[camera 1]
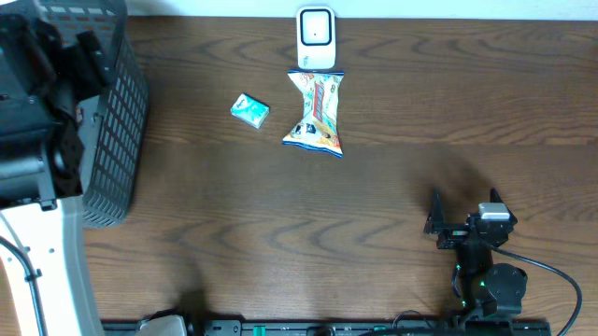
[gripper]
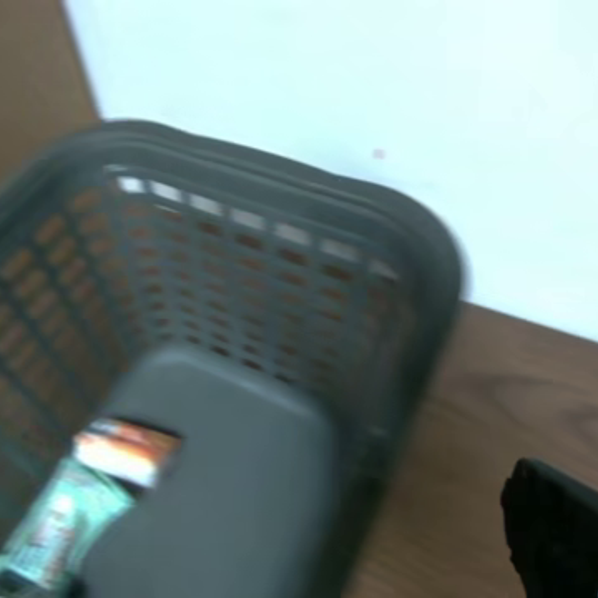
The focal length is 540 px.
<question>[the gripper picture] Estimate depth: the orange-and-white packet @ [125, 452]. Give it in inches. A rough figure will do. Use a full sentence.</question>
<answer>The distance between the lens and the orange-and-white packet @ [125, 452] is 18 inches.</answer>
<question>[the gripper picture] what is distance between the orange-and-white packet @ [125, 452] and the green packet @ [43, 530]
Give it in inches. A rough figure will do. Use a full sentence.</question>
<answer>A straight line from the orange-and-white packet @ [125, 452] to the green packet @ [43, 530] would be 3 inches long.</answer>
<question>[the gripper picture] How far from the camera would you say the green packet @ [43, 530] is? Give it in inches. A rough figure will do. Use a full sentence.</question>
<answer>Looking through the camera, the green packet @ [43, 530] is about 17 inches away.</answer>
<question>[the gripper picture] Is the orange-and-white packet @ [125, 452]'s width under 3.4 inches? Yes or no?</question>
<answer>Yes.</answer>
